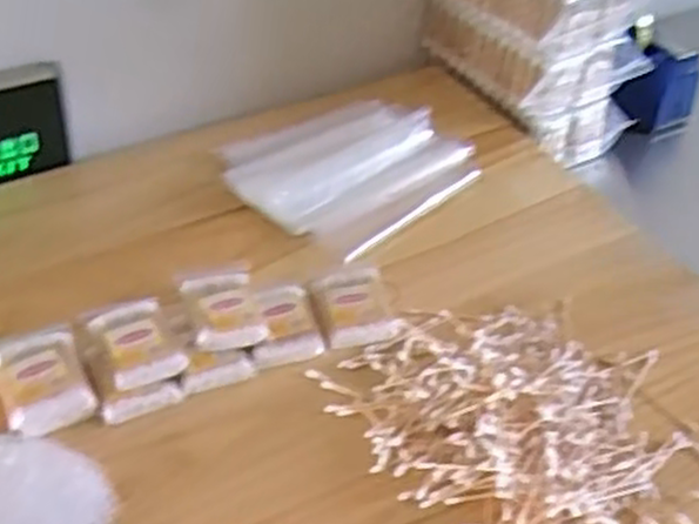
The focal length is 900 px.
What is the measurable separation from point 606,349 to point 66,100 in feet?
1.77

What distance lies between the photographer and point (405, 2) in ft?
3.33

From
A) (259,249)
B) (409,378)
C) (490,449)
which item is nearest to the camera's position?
(490,449)

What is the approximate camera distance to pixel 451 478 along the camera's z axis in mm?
633

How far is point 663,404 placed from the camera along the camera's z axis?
2.307 feet

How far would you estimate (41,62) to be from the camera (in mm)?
824

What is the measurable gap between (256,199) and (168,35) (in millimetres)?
205

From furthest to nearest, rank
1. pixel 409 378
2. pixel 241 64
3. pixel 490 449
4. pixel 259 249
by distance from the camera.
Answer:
pixel 241 64 → pixel 259 249 → pixel 409 378 → pixel 490 449

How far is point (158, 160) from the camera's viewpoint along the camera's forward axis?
90.0 centimetres

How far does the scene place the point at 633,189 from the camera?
3.750 feet

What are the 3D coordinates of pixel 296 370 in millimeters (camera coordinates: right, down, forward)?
(-42, 85, 710)

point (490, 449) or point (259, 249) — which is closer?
point (490, 449)

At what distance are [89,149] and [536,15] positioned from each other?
0.46 meters

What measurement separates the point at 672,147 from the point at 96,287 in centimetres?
72.5

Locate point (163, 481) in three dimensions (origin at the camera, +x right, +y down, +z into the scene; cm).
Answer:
(-13.0, 15.3, 63.1)

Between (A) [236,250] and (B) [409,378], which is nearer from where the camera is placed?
(B) [409,378]

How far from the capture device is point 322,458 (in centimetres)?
65.6

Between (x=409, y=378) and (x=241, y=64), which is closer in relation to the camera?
(x=409, y=378)

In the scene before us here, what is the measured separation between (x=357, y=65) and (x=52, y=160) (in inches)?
14.18

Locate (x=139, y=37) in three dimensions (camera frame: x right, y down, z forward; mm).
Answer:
(-205, -219, 879)

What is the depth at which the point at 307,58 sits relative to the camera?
0.98 meters

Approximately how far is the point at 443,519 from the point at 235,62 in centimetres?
53.4

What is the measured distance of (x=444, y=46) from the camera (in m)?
1.07
